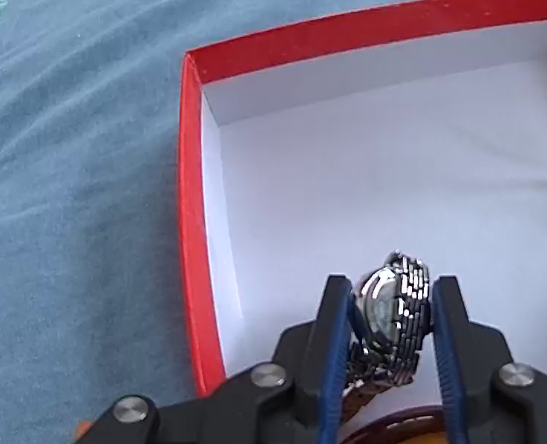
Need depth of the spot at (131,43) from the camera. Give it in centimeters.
22.5 cm
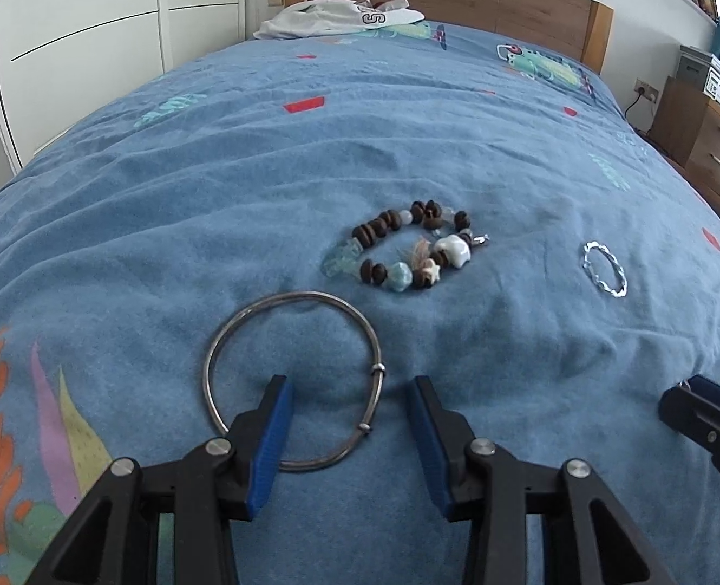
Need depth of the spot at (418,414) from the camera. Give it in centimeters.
9.7 cm
